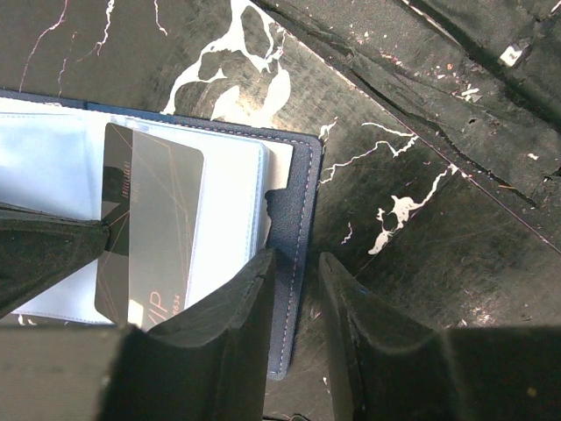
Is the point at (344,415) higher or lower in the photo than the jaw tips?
Lower.
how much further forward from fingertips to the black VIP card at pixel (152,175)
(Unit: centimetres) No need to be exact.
~2 centimetres.
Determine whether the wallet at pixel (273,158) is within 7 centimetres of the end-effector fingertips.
Yes.
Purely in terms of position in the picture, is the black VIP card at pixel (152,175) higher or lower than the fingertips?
Higher.
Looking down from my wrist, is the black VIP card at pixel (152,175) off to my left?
Yes.
